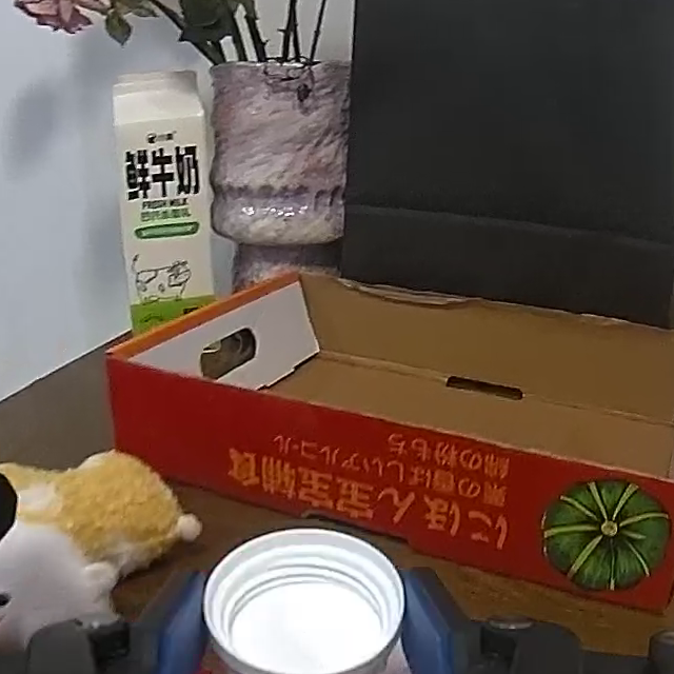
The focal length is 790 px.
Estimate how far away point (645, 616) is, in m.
0.328
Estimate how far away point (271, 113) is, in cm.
56.9
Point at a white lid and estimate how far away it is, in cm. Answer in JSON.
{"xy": [304, 606], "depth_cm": 14.3}
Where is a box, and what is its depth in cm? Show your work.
Position in the image: (158, 106)
Edges: (121, 203), (209, 197)
Apparent span = √((209 - 121)² + (203 - 197)²) = 88 px
Real span ≈ 7.0 cm
Distance from the camera = focal length × real span / apparent span = 790 × 7.0 / 88 = 62.8 cm
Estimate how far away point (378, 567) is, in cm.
14.6
